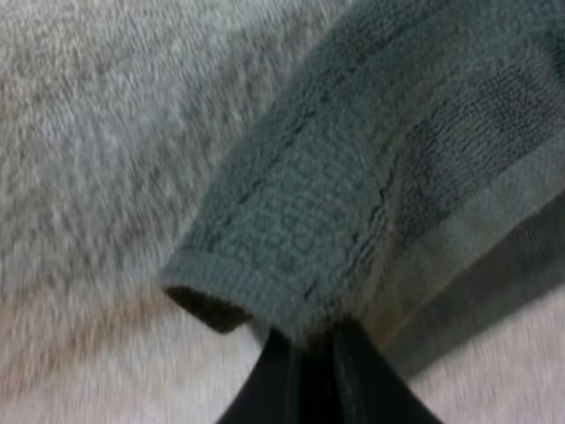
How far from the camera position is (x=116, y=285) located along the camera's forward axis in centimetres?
22.1

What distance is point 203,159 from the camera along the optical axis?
0.222 metres

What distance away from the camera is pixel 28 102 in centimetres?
20.7

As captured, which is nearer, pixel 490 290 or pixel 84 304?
pixel 490 290

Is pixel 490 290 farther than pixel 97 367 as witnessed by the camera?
No

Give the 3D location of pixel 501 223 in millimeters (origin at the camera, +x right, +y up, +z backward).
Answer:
(59, -1, -153)

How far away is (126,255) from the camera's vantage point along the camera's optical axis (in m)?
0.221

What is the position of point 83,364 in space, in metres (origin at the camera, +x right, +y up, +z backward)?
(-0.087, -0.059, -0.223)

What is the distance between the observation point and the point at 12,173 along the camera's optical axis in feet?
0.686

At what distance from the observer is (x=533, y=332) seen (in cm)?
26.3

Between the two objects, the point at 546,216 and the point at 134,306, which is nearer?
the point at 546,216

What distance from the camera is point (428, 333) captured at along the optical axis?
0.185 metres

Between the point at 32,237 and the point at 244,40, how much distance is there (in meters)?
0.115

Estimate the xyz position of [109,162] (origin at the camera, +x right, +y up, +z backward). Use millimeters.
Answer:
(-74, 23, -215)

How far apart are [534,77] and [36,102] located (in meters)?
0.175

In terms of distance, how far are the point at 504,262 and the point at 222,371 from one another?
0.126 metres

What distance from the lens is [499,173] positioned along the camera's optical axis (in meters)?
0.151

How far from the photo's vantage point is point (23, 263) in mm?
214

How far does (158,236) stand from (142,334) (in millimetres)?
42

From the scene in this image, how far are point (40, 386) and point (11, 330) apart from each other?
26 mm
